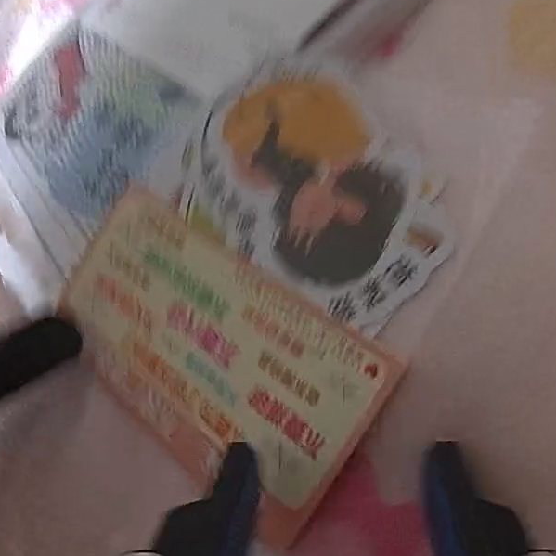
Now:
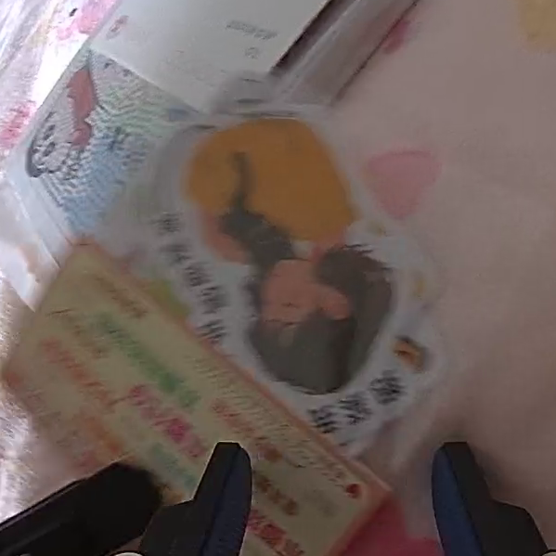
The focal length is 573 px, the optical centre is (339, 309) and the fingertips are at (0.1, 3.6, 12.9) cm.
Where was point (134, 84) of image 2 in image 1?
[125, 63]
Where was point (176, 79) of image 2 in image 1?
[175, 62]
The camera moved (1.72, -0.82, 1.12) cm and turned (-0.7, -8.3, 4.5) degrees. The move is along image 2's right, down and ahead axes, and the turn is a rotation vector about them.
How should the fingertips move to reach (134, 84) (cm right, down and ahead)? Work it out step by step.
Same point in image 1: (125, 63)
Lens distortion: too large to triangulate
Depth ≈ 20.3 cm
Right of the camera ≈ -8.1 cm
Down from the camera ≈ -8.9 cm
Offset = (right, down, depth) − fingertips = (-8.1, -8.9, 20.3) − (0.1, 3.6, 12.9) = (-8.2, -12.5, 7.4) cm
Would closing now pinch that exact spot? no
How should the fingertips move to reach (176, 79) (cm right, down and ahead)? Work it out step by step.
Same point in image 1: (175, 62)
Lens distortion: too large to triangulate
Depth ≈ 18.8 cm
Right of the camera ≈ -5.8 cm
Down from the camera ≈ -8.3 cm
Offset = (right, down, depth) − fingertips = (-5.8, -8.3, 18.8) − (0.1, 3.6, 12.9) = (-5.9, -11.9, 5.9) cm
Would closing now pinch that exact spot? no
